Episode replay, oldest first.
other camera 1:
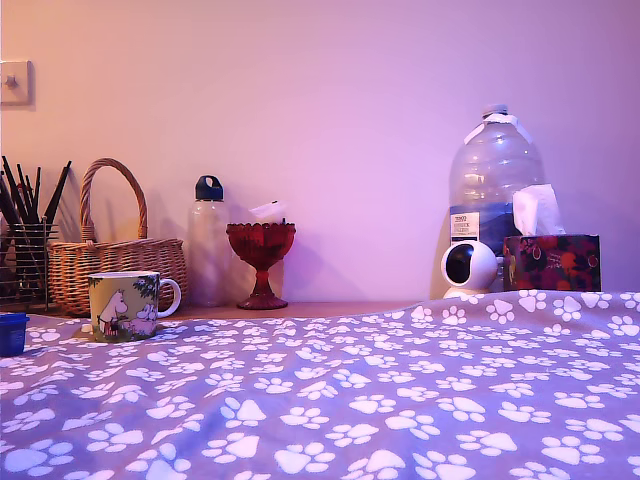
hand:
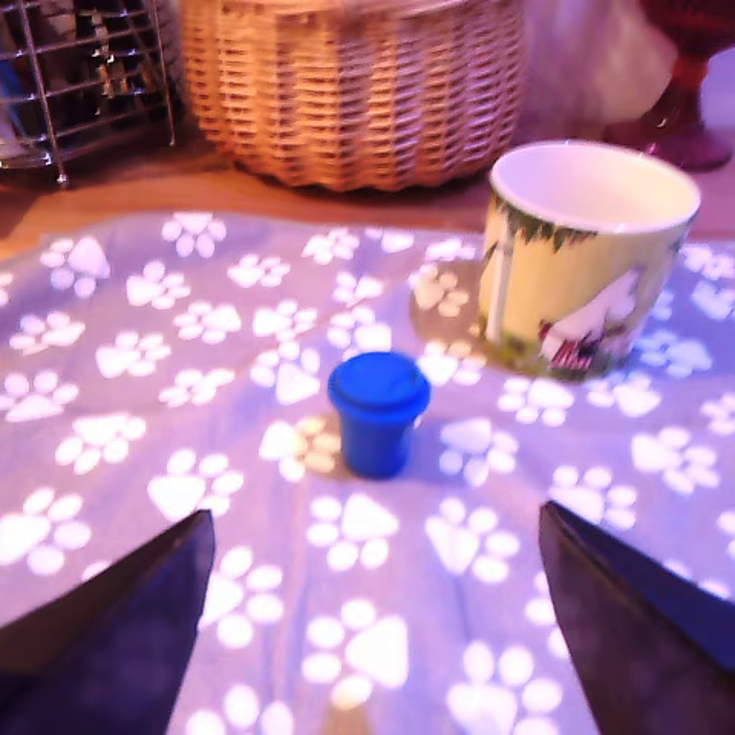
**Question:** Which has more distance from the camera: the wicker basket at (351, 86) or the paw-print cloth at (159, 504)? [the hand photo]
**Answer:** The wicker basket

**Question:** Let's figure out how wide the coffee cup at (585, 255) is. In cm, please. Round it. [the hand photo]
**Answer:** Approx. 8 cm

